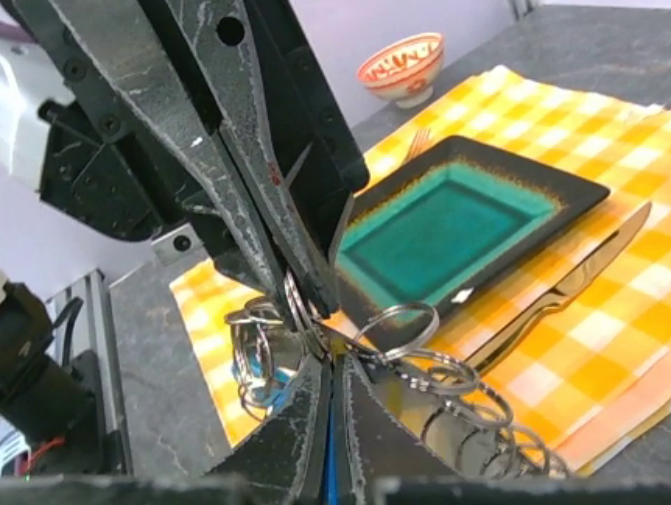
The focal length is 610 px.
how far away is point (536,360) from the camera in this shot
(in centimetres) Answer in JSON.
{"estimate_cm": 37.2}
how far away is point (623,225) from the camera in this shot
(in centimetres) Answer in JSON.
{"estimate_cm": 42.9}
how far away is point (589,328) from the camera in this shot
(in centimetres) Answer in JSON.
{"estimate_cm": 37.3}
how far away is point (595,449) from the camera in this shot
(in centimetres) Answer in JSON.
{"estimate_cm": 30.9}
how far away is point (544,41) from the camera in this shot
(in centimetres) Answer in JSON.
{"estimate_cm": 75.1}
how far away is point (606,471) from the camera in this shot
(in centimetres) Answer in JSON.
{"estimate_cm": 30.2}
